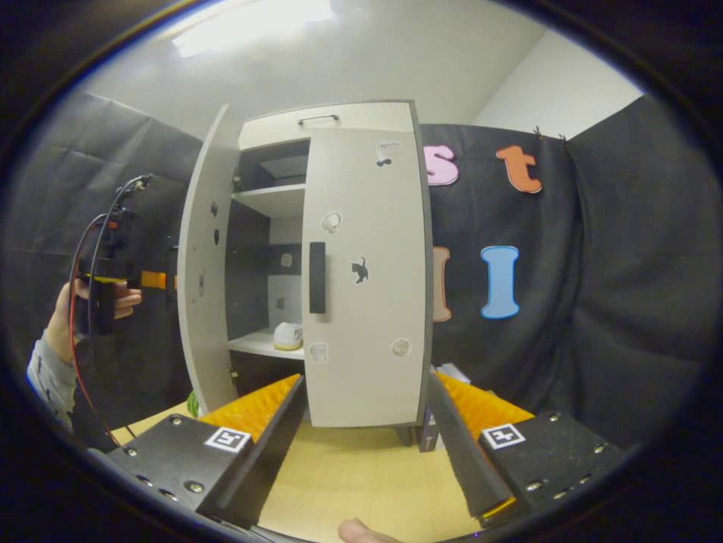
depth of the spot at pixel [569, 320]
Its depth is about 77.2cm.
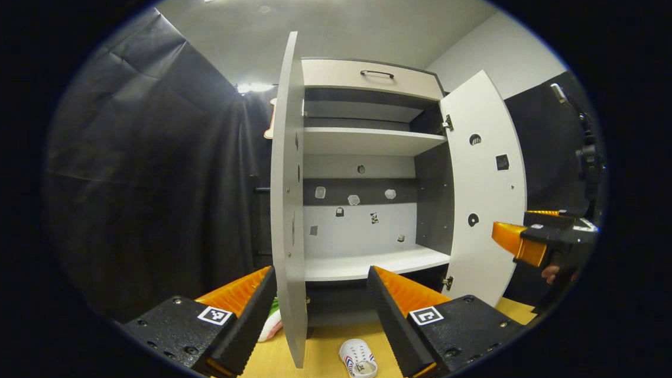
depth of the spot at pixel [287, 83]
Its depth is about 21.2cm.
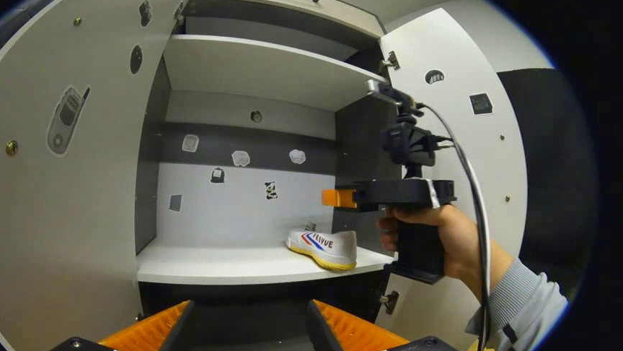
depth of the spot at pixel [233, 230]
Its depth is about 51.3cm.
